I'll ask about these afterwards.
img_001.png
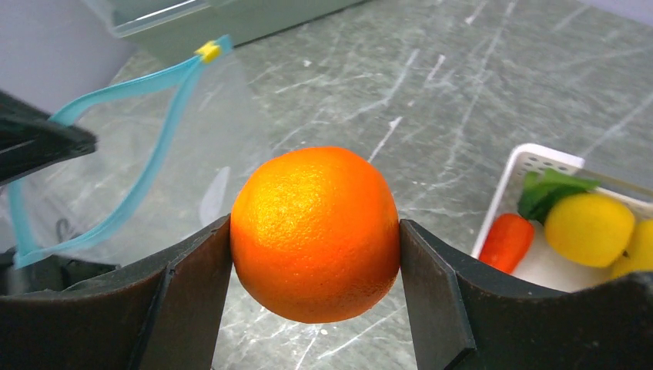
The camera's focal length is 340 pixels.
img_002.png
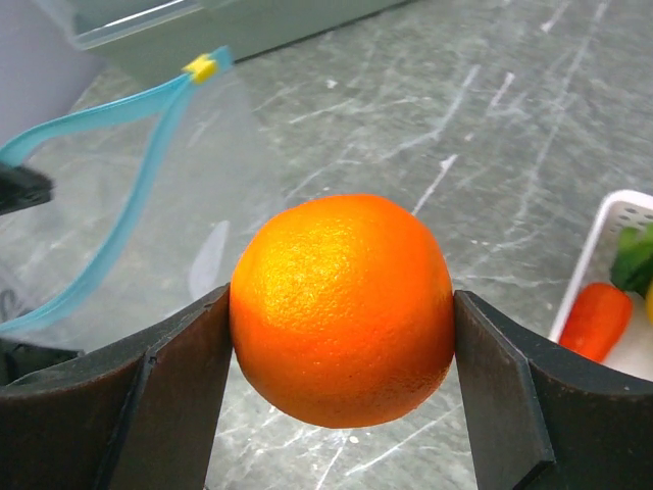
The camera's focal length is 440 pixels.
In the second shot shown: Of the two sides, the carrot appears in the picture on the right.
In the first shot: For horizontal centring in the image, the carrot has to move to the left.
